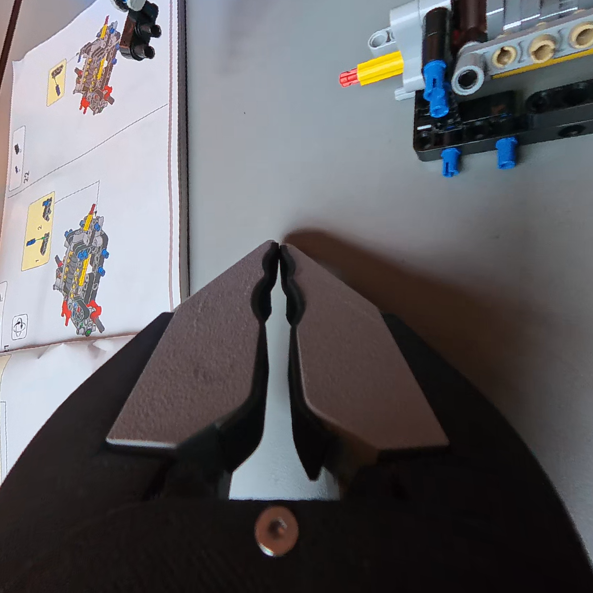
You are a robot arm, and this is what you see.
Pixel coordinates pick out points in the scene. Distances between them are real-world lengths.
The distance of the spot at pixel (502,510) from the spot at pixel (202,24) is about 25.5 centimeters.
From the lens, the spot at pixel (502,510) is about 5.9 centimeters away.
The z-distance from the camera to the spot at pixel (487,76) is 9.8 centimeters.
The z-distance from the camera to the spot at pixel (298,549) is 5.0 centimeters.
Along the camera's viewing axis, the spot at pixel (202,24) is 20.1 centimeters out.
In camera coordinates, the spot at pixel (385,211) has a depth of 13.5 centimeters.
